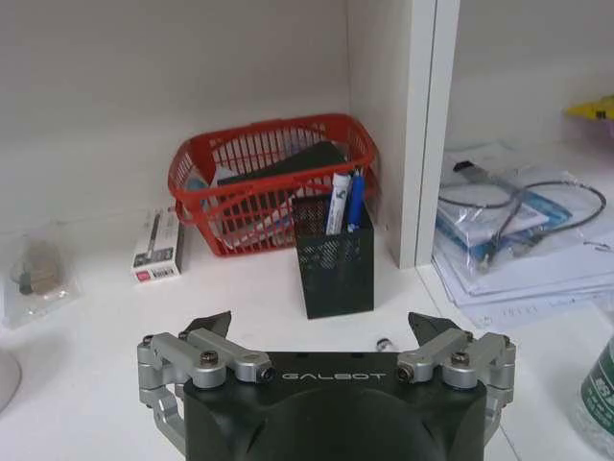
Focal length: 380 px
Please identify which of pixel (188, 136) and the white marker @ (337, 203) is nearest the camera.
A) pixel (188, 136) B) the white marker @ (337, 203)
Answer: B
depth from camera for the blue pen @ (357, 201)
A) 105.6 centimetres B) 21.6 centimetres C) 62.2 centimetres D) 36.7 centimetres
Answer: D
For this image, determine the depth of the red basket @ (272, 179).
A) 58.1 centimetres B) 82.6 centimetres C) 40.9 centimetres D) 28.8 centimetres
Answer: C
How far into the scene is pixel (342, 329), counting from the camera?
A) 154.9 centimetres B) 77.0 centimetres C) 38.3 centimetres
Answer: C
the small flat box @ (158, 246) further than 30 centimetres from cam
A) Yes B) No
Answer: A
